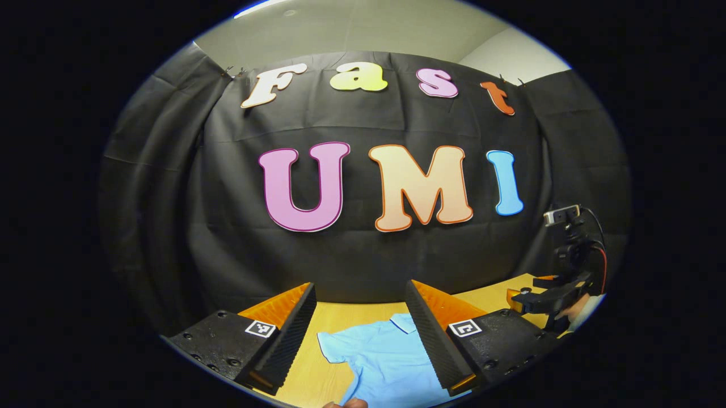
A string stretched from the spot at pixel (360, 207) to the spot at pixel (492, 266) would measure 0.523 m.
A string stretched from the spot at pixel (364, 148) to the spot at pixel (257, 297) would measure 0.652 m.
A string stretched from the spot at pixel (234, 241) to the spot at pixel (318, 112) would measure 0.524 m.
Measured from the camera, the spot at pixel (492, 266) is 0.491 m away.
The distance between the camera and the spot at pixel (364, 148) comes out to 0.469 m.
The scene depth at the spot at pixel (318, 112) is 0.466 m.
